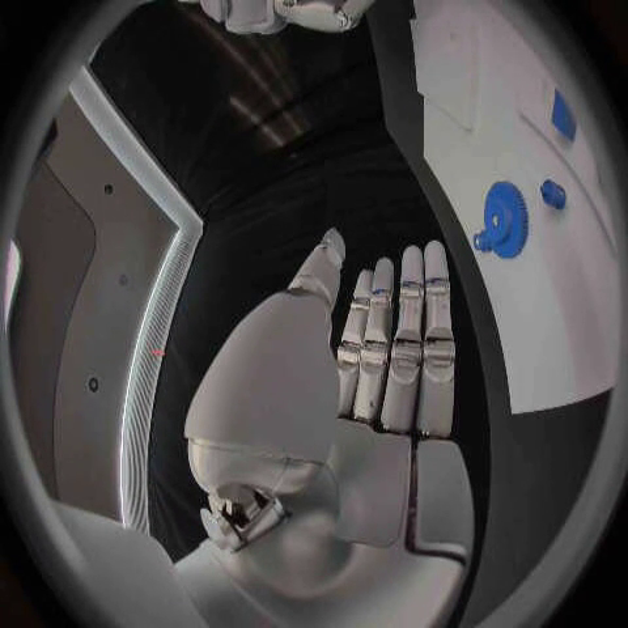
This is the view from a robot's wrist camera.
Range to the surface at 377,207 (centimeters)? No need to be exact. about 72 cm
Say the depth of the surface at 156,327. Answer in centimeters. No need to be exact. about 99 cm
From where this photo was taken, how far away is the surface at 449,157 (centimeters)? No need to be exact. about 19 cm
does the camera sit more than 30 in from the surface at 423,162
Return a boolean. false
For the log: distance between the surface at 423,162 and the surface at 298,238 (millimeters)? about 639 mm
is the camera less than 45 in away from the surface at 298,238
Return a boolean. true
